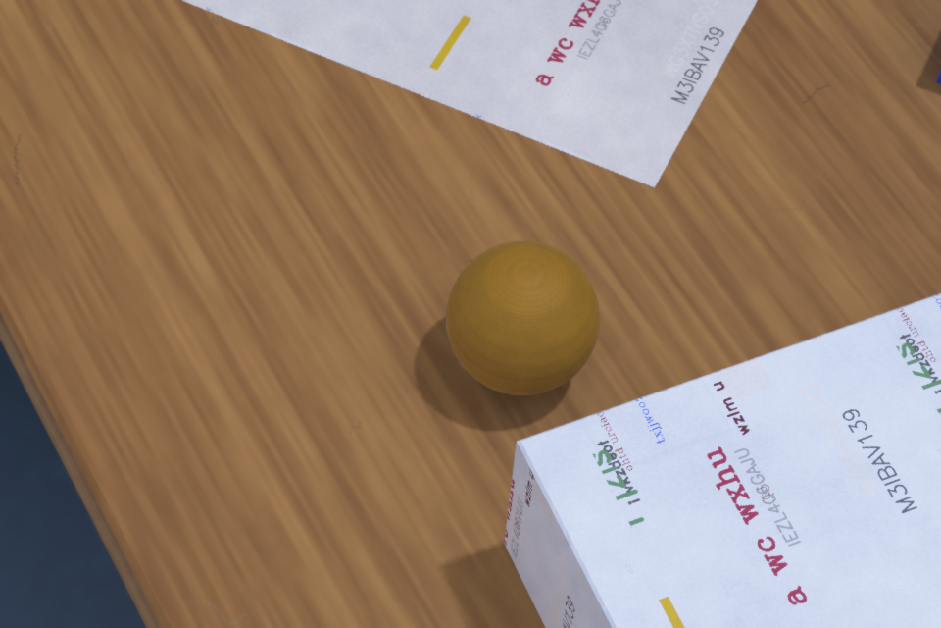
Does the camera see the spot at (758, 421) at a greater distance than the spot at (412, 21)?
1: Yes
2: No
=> 2
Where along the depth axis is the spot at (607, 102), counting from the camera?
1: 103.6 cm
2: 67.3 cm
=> 2
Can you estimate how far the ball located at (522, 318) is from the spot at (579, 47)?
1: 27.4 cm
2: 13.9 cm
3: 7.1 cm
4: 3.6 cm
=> 2
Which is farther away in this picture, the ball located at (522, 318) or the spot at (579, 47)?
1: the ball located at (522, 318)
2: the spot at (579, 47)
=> 2
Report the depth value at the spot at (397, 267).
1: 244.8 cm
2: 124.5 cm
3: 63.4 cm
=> 3
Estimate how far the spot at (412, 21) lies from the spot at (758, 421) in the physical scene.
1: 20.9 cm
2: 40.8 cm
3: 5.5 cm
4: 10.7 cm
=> 1
